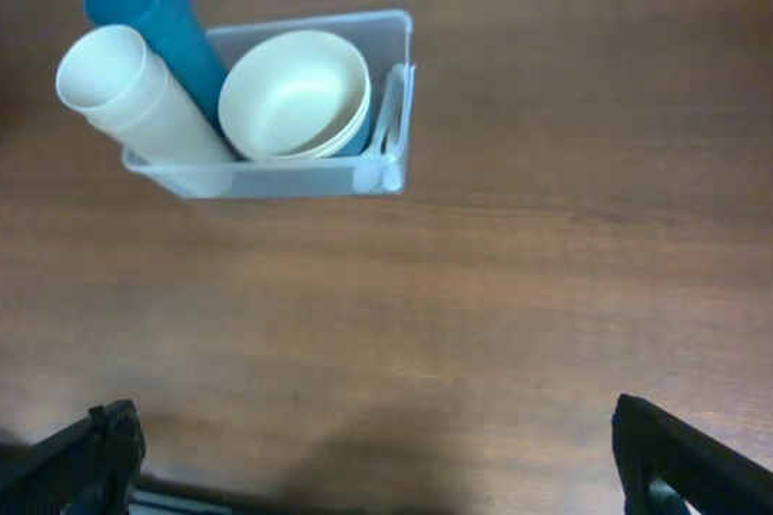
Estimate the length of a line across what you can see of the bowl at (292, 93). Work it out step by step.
Real span ≈ 16.9 cm
Opposite edges: (220, 99), (370, 91)
Span in pixels = √((370 - 220)² + (99 - 91)²) = 150 px
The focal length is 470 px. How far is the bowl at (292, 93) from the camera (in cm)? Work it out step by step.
Distance from the camera = focal length · real span / span in pixels = 470 · 16.9 / 150 = 53.0 cm
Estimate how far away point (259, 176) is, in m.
0.51
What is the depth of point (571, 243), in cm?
48.2
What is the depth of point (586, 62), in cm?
55.3
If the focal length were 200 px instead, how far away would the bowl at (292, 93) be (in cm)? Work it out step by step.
Distance from the camera = focal length · real span / span in pixels = 200 · 16.9 / 150 = 22.5 cm
